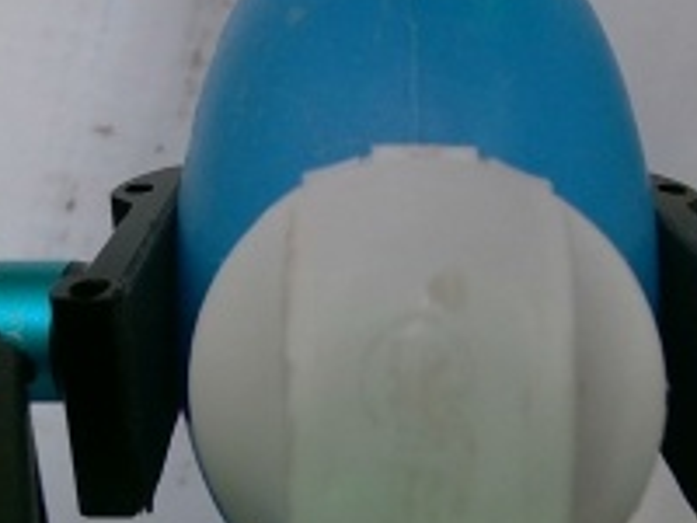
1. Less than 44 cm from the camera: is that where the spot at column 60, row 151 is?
yes
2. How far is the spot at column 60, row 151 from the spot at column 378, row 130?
24.2 cm
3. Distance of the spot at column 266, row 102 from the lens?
8.3 cm
